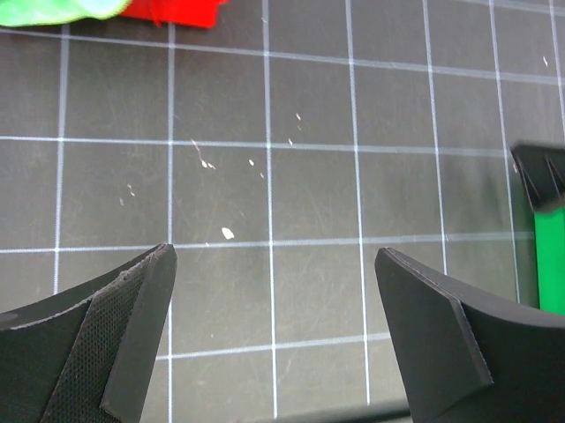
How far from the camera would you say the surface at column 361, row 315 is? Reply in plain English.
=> Estimated at 38.6 centimetres.
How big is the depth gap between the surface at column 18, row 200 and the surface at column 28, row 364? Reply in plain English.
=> The surface at column 18, row 200 is 26.1 centimetres farther back.
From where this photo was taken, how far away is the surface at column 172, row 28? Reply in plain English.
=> The depth is 37.3 centimetres.
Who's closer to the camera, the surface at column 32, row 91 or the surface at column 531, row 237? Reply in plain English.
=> The surface at column 32, row 91 is closer to the camera.
